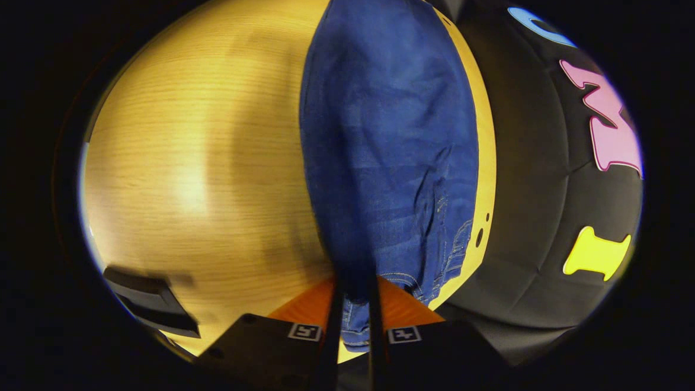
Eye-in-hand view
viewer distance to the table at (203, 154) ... 7 cm.
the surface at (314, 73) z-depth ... 9 cm.
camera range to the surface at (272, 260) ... 10 cm.
